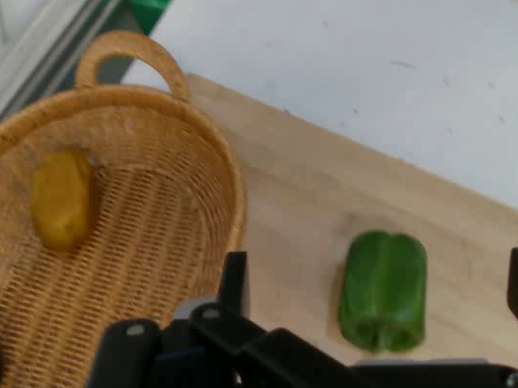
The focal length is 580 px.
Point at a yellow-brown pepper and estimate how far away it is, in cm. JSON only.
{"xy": [61, 199], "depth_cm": 49.2}
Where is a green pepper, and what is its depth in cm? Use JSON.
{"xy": [384, 291], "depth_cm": 41.6}
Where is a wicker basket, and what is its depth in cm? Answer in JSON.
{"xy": [150, 226], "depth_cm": 53.3}
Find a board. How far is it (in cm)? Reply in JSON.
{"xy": [287, 207], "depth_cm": 53.0}
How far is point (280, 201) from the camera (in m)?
0.53
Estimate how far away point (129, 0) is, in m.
0.85
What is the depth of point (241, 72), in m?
0.64
